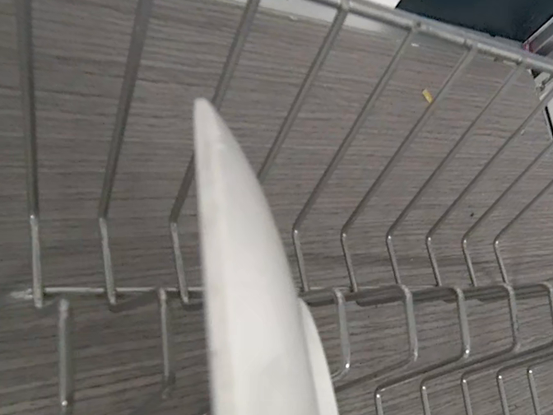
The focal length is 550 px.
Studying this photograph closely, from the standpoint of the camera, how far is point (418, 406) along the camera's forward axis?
25.9 centimetres

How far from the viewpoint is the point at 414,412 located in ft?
0.843

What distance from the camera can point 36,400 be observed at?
0.201 metres

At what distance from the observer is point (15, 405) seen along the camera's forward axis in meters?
0.198
